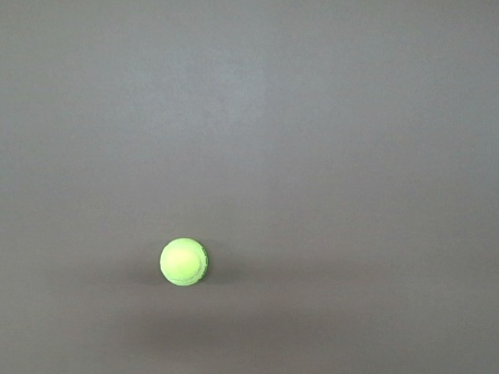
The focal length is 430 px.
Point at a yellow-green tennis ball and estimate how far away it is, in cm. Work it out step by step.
Location: (183, 258)
Opposite edges: (160, 262), (207, 262)
Apparent span = 207 − 160 = 47 px
True span ≈ 6.5 cm
Distance = focal length × true span ÷ apparent span = 430 × 6.5 ÷ 47 = 59.5 cm
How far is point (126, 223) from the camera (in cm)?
61.5
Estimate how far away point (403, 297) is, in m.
0.626
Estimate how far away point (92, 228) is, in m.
0.616
